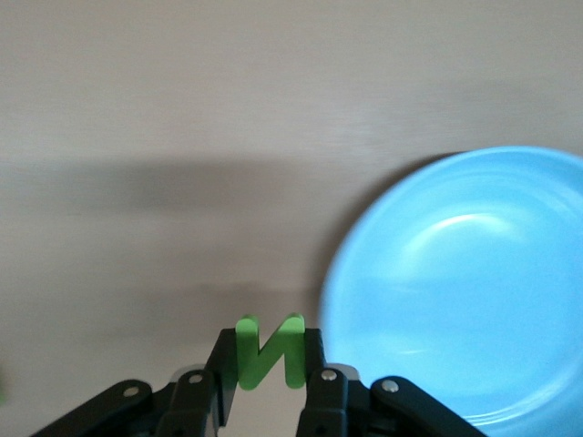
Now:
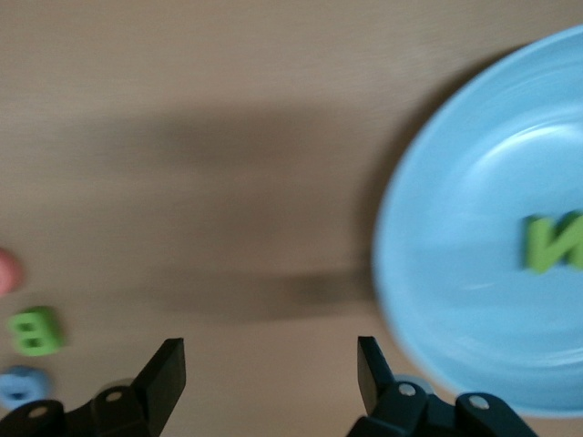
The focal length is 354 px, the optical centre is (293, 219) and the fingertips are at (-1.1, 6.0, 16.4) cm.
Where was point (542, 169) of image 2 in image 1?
[466, 248]
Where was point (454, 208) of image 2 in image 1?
[395, 266]
